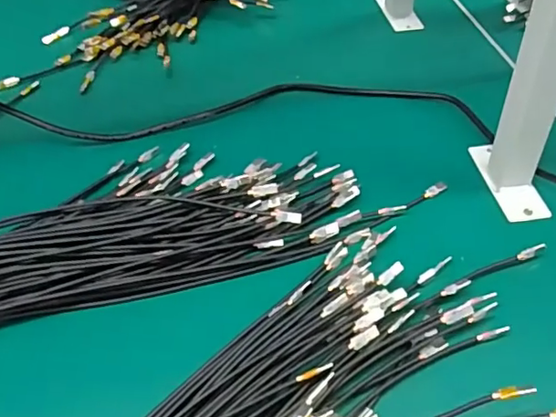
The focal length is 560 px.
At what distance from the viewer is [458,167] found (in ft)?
1.69

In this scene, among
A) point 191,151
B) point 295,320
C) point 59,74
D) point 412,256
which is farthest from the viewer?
point 59,74

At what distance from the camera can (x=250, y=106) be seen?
1.922 ft

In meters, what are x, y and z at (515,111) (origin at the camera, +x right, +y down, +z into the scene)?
(0.193, -0.078, 0.437)

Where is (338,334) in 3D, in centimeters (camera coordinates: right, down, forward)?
(4.2, 8.7, 39.0)

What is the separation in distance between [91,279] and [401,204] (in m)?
0.26

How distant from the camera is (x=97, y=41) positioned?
70.1cm

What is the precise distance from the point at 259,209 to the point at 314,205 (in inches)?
1.91

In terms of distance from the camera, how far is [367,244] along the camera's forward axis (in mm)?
451

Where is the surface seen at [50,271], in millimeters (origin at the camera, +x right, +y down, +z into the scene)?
(-175, 48, 445)

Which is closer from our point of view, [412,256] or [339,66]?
[412,256]

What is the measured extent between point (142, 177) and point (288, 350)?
23.5cm

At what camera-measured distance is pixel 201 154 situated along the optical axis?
54.3 centimetres

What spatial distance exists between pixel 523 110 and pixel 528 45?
0.05 meters

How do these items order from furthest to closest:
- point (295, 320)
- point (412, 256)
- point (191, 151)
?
point (191, 151) → point (412, 256) → point (295, 320)

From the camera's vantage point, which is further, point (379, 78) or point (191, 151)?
point (379, 78)

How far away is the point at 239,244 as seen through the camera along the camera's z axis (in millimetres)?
461

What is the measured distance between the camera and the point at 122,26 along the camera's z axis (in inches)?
27.89

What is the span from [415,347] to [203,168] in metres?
0.26

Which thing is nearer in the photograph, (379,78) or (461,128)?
(461,128)

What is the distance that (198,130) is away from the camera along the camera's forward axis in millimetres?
565

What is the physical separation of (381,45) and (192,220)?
390mm

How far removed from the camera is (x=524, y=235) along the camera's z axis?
0.45 m
